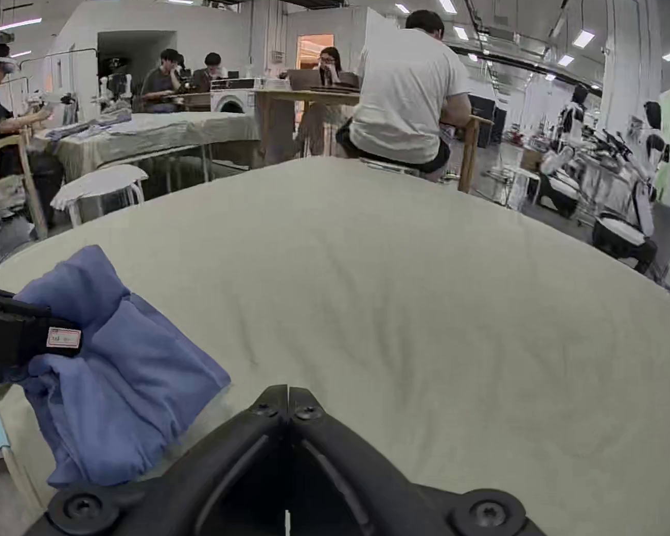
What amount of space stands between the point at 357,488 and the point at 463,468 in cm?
22.2

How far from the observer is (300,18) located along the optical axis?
5.596m

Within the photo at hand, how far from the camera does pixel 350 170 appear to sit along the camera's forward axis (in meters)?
0.969

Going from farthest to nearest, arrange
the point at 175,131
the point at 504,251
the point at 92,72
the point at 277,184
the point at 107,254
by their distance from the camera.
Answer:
the point at 92,72 → the point at 175,131 → the point at 277,184 → the point at 504,251 → the point at 107,254

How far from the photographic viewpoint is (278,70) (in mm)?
6286

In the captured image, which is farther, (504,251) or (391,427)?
(504,251)

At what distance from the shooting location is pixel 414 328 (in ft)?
1.167

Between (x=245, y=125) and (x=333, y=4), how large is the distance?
6.224m

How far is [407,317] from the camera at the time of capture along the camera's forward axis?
37.2 cm

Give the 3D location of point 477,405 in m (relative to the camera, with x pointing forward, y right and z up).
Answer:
(0.265, 0.152, -0.142)

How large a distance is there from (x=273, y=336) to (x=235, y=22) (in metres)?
8.212

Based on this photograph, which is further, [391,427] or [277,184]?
[277,184]

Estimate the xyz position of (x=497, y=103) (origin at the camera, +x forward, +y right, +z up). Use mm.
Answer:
(5844, 4156, 3935)

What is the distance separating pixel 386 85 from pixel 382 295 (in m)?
1.053

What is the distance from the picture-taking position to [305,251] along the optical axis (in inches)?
19.04

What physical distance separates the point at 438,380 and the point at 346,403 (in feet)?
0.348

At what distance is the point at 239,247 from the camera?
1.534 ft

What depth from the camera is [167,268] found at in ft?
1.285

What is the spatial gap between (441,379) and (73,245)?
63.6 centimetres

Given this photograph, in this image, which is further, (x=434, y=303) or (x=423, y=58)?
(x=423, y=58)

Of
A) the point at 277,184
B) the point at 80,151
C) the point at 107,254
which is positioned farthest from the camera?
the point at 80,151

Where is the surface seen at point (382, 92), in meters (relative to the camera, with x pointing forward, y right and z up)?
(1.090, 0.222, 0.733)

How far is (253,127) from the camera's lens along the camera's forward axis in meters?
1.766
